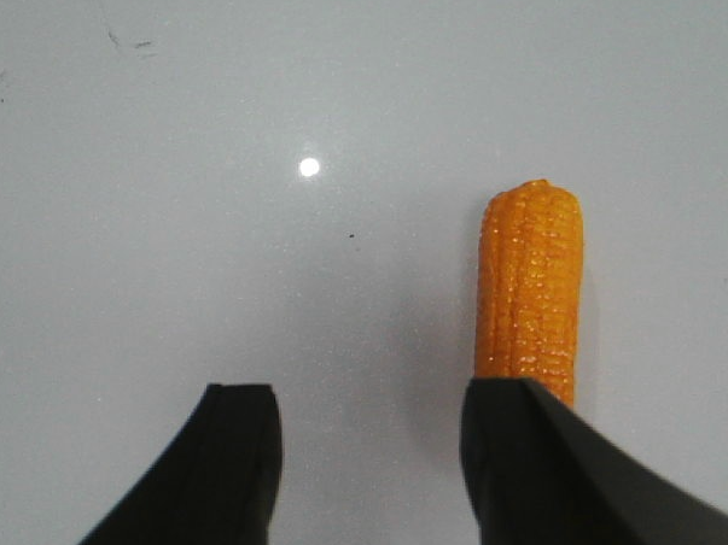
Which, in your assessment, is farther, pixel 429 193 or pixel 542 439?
pixel 429 193

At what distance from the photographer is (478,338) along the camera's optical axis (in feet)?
0.829

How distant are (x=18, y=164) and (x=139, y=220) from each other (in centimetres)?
8.7

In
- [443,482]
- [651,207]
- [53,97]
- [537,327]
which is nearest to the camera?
[537,327]

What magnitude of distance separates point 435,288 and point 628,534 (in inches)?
8.70

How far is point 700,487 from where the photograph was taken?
0.817ft

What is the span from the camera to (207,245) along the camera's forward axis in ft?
1.022

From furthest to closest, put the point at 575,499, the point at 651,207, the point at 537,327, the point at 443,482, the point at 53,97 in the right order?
the point at 53,97 > the point at 651,207 > the point at 443,482 > the point at 537,327 > the point at 575,499

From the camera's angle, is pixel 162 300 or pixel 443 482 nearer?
pixel 443 482

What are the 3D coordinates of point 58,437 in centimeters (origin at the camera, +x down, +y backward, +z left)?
(7.9, -28.6, 14.6)

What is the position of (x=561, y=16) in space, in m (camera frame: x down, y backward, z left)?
(-0.143, -0.334, -0.110)

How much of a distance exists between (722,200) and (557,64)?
0.357 feet

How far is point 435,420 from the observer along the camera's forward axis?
0.270m

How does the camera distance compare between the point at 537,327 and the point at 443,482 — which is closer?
the point at 537,327

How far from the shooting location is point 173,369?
291mm

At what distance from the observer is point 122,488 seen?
27.5cm

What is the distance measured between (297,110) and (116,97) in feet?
0.363

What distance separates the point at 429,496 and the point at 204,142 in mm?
219

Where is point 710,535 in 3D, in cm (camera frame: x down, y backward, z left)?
(3.0, -6.9, -3.9)

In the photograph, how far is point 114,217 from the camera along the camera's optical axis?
0.323 meters

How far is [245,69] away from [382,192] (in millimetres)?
116

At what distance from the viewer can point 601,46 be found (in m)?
0.324

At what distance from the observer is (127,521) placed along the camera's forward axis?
0.076 meters
